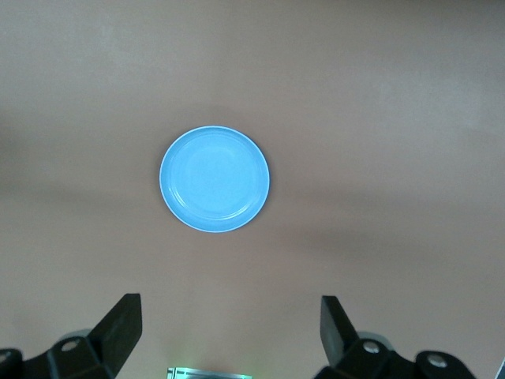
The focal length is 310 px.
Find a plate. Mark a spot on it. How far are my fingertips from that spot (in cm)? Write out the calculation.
Where the fingertips would meet: pixel (234, 302), depth ≈ 16.4 cm
Plate: pixel (214, 178), depth ≈ 56.8 cm
Ahead = object depth - fingertip depth = 56.8 - 16.4 = 40.4 cm
Right of the fingertips ≈ -6.4 cm
Down from the fingertips ≈ -8.2 cm
Straight-line distance = √(ahead² + right² + down²) = √(40.4² + (-6.4)² + (-8.2)²) = 41.7 cm
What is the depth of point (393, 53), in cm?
52.8
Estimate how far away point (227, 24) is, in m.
0.508
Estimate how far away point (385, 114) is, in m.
0.554
